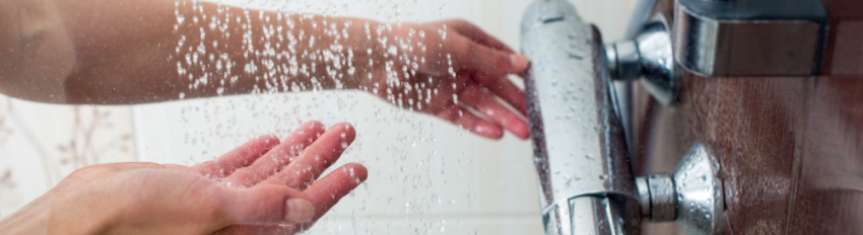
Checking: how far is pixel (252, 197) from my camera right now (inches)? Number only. 20.5
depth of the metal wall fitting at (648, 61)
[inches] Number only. 22.7
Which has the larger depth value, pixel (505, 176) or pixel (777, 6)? pixel (505, 176)
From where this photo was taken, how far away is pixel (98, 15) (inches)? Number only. 23.5
